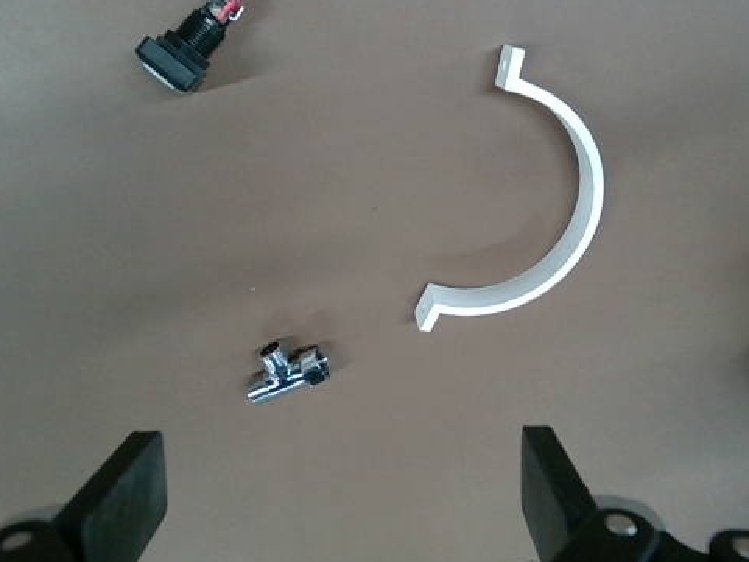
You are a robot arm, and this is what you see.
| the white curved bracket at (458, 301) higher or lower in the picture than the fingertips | Higher. |
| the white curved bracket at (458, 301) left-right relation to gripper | Right. |
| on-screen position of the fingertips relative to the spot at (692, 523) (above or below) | Above. |
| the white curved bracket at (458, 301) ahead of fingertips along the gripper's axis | 25 cm. |
